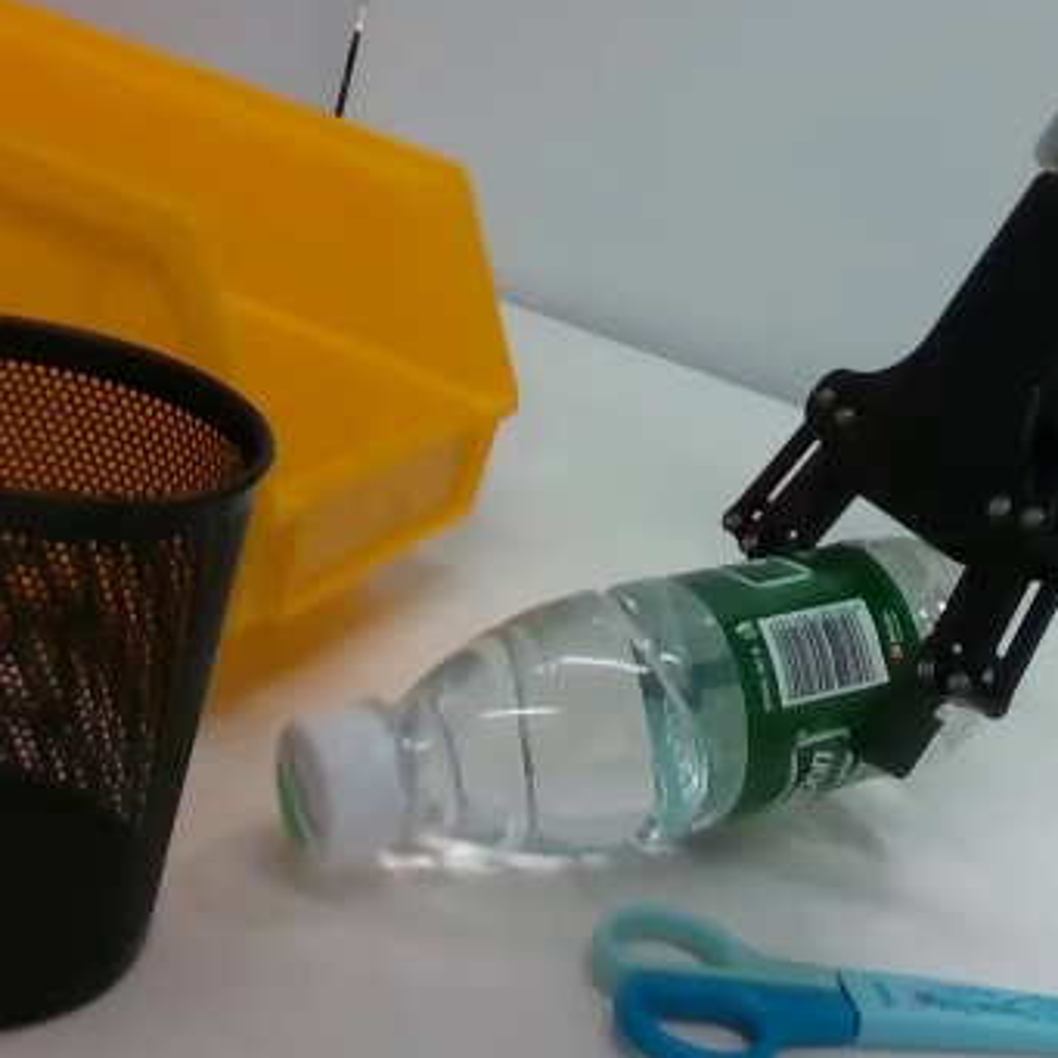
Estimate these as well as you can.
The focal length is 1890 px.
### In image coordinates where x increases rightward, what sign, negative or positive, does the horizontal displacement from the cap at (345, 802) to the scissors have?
Positive.

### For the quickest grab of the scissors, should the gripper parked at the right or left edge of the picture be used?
Right.

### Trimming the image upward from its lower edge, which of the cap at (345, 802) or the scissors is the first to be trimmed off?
The scissors.

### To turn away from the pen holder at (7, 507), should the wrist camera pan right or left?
Right.

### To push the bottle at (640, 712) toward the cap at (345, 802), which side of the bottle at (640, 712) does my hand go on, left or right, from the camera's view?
Right.

